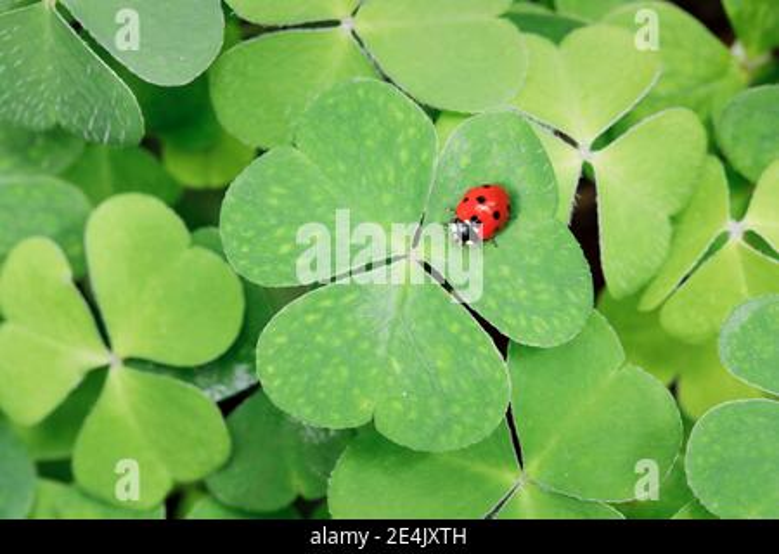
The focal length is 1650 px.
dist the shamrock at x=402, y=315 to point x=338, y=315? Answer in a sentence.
Going straight from the shamrock at x=402, y=315 to point x=338, y=315 covers 0.007 m.
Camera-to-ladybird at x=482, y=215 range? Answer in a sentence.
The ladybird at x=482, y=215 appears at a camera distance of 0.177 m.
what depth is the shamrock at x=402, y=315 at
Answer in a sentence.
The shamrock at x=402, y=315 is at a depth of 0.181 m.
